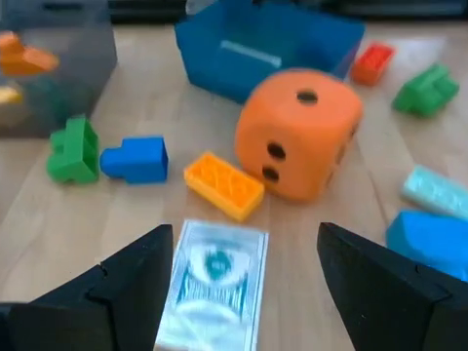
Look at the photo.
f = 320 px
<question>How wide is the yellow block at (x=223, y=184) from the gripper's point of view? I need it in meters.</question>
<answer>0.034 m.</answer>
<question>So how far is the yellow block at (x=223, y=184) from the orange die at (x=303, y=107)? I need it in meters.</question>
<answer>0.088 m.</answer>
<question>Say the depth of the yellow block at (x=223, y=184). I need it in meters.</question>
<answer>0.265 m.</answer>
